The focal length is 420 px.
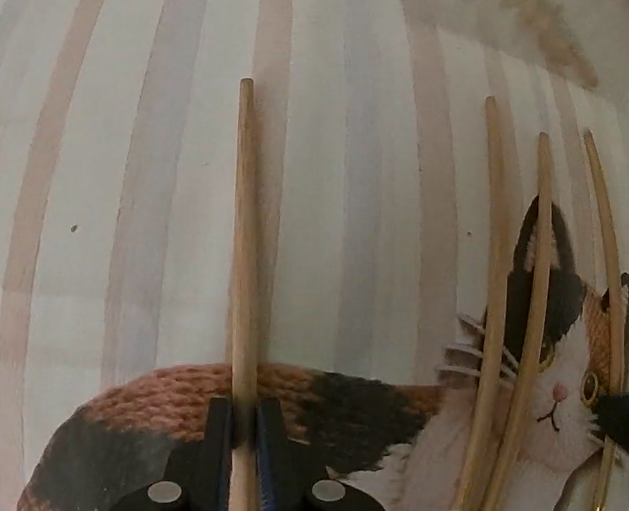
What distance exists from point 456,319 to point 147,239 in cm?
10.7

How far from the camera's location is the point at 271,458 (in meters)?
0.086

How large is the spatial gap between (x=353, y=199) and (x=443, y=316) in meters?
0.050

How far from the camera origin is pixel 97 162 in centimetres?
12.3

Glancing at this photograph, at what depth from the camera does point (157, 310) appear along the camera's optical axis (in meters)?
0.120

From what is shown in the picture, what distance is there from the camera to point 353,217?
138 millimetres

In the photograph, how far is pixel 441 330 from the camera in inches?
5.44

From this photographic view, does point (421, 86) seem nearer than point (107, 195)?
No

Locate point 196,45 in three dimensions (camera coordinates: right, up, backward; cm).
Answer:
(-4.1, 8.0, -13.9)

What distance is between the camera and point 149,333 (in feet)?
0.387

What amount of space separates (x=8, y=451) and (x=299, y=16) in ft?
0.640

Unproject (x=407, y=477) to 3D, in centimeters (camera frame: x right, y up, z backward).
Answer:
(3.5, -7.4, -12.6)

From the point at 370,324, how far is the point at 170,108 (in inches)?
3.90

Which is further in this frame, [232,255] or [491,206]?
[491,206]

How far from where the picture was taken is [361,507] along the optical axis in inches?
2.70

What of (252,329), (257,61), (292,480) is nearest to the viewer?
(292,480)

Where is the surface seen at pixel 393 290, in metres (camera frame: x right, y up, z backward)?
(0.027, -0.011, -0.137)

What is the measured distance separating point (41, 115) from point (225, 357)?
10.9cm

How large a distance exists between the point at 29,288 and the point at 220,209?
68 mm

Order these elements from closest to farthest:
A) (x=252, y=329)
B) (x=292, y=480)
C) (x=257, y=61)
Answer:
(x=292, y=480) → (x=252, y=329) → (x=257, y=61)

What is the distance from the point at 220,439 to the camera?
89 mm

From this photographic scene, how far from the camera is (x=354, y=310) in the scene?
0.436ft

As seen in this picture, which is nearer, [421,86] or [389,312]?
[389,312]
